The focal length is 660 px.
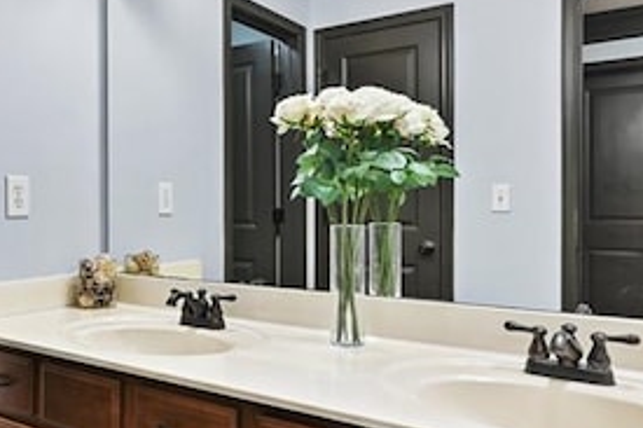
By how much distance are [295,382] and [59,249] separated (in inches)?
45.1

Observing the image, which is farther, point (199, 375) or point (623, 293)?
point (623, 293)

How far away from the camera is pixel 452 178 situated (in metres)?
1.66

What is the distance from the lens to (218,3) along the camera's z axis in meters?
2.04

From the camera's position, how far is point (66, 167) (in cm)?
206

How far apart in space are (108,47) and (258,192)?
778 mm

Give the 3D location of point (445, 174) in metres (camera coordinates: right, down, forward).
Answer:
(0.28, -0.10, 1.65)

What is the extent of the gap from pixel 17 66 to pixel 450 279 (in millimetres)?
1389

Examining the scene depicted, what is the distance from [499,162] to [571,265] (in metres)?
0.28

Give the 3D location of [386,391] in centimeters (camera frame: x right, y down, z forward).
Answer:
(10, 31, 120)

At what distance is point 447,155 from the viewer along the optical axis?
5.44ft

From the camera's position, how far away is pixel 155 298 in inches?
82.3

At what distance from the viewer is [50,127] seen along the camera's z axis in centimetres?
200

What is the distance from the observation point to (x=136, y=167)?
218cm

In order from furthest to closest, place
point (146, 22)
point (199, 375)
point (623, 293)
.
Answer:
point (146, 22)
point (623, 293)
point (199, 375)

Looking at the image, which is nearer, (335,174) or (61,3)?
(335,174)

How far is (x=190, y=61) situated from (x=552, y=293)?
1277 millimetres

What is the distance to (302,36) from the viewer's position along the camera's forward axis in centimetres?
187

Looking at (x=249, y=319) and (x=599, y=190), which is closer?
(x=599, y=190)

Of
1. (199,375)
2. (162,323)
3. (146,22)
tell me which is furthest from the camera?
(146,22)

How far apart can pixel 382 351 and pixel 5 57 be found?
1.37 meters

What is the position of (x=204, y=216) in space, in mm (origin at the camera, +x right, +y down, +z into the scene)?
(-388, 7, 2098)

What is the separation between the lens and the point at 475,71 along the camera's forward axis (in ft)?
5.45
